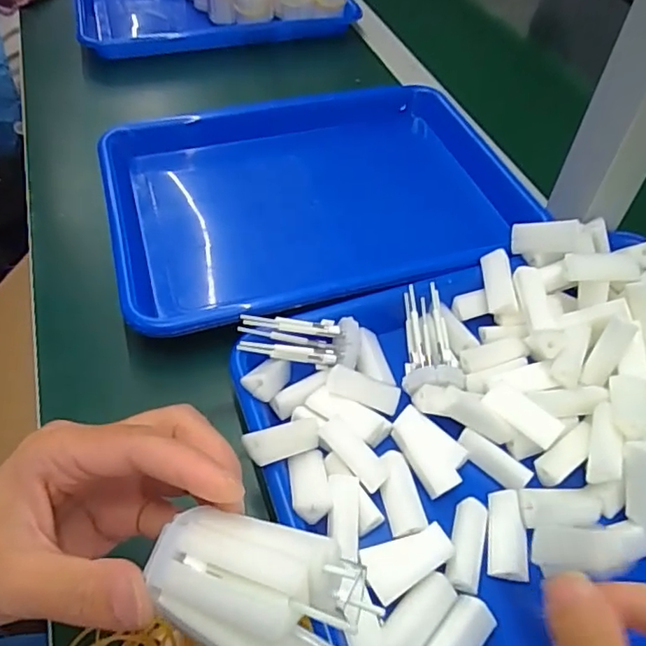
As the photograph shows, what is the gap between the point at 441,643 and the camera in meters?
0.27

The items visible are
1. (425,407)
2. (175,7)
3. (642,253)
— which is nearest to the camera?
(425,407)

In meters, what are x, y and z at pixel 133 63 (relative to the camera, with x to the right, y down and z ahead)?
(-0.216, -0.296, 0.652)

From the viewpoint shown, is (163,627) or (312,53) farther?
(312,53)

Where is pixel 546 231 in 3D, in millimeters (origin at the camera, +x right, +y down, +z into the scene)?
(156, -63, 391)

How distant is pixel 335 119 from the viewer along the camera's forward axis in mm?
558

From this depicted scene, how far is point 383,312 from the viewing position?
1.308ft

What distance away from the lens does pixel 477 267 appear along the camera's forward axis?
1.342 feet

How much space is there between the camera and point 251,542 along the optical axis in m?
0.17

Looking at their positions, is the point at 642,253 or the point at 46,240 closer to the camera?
the point at 642,253

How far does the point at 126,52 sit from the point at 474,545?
0.62 metres

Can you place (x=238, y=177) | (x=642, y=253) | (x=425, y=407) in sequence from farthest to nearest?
1. (x=238, y=177)
2. (x=642, y=253)
3. (x=425, y=407)

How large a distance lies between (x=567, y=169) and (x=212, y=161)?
31.5 centimetres

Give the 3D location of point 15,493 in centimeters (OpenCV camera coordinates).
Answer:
(-11.1, 6.1, 20.2)

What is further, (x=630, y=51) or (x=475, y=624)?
(x=630, y=51)

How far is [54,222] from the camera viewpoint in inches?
19.52

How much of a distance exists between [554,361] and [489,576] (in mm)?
134

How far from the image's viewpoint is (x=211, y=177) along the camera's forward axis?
0.55 metres

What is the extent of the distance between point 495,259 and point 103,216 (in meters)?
0.34

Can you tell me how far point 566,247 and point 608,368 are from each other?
90 millimetres

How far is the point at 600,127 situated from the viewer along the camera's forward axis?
1.289 feet

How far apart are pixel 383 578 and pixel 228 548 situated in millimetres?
134

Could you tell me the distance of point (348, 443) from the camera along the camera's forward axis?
0.32 metres
